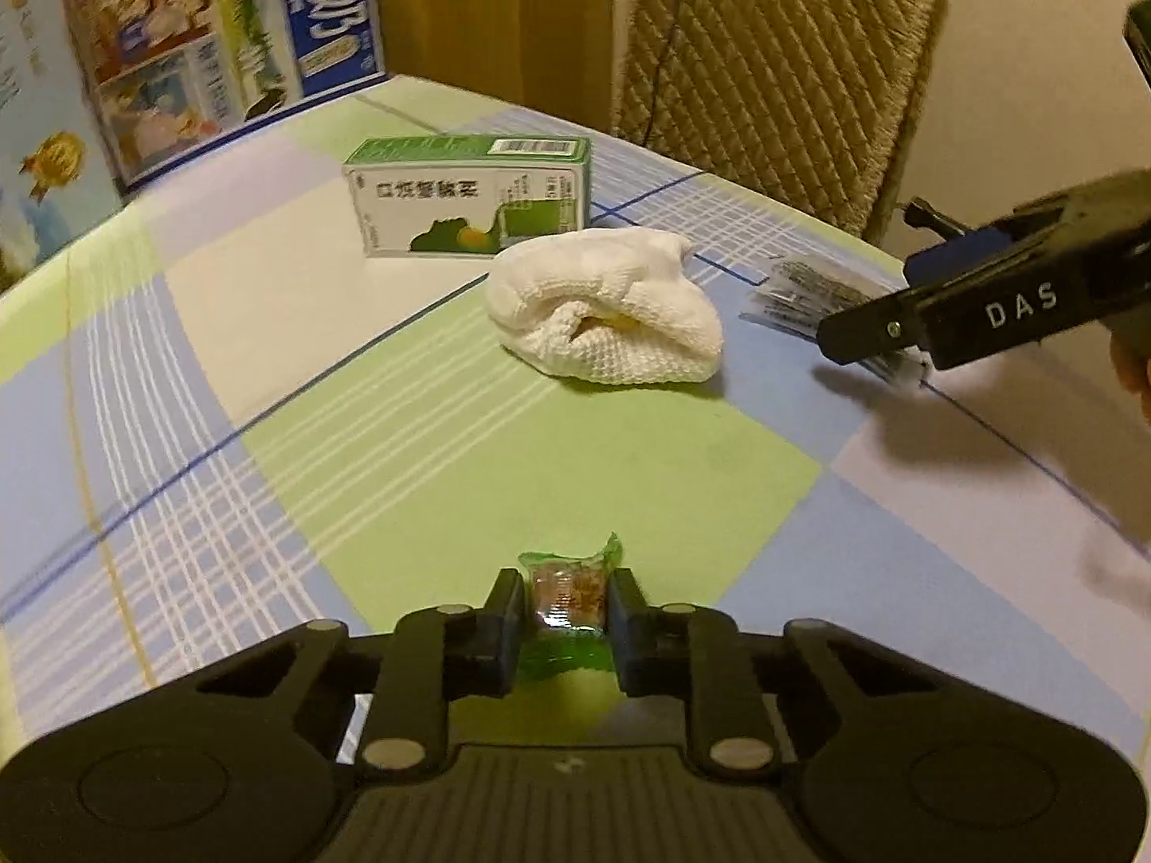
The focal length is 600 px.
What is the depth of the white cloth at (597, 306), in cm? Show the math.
Physical size ≈ 8.2 cm
Edge pixels: (488, 311), (710, 302)
Size in pixels = sqrt((710 - 488)^2 + (311 - 302)^2) = 222 px
Distance from the camera = focal length * physical size / size in pixels = 600 * 8.2 / 222 = 22.2 cm
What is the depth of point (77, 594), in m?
0.165
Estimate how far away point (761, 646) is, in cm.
9.1
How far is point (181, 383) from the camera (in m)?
0.235
